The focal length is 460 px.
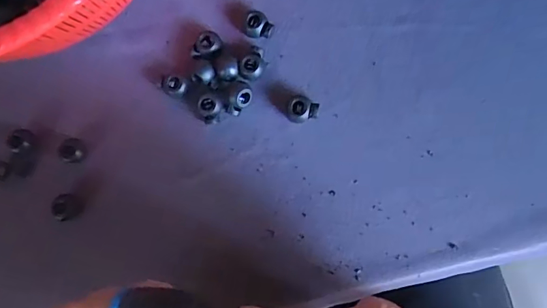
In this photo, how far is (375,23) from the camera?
10.49 inches

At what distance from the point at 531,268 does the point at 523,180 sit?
3.043ft

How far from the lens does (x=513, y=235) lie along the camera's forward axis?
0.241 metres

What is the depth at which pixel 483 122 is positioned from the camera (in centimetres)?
25.2

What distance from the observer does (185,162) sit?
0.272 m

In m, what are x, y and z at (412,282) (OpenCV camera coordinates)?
(0.075, 0.069, 0.247)

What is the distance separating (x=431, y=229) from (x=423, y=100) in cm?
7.1

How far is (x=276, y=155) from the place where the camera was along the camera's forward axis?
10.42 inches

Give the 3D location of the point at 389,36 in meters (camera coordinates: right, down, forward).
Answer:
(0.067, -0.068, 0.264)

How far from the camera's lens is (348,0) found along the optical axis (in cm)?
27.2

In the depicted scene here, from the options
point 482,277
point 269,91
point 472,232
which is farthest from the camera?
point 482,277

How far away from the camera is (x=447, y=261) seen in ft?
0.802

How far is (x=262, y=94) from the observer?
0.269 meters

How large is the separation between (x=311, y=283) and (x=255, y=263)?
3.3cm

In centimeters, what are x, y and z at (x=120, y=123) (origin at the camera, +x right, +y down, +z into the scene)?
(-9.3, -1.8, 27.6)

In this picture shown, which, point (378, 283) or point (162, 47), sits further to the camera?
point (162, 47)

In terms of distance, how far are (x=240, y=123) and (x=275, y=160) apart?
0.031 meters

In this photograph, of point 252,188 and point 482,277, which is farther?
point 482,277

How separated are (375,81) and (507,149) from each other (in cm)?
8.1

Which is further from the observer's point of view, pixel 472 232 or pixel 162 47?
pixel 162 47

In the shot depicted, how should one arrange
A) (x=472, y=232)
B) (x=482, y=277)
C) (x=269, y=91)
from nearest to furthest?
(x=472, y=232), (x=269, y=91), (x=482, y=277)

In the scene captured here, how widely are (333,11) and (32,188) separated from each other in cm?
21.4

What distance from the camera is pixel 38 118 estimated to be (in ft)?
0.952
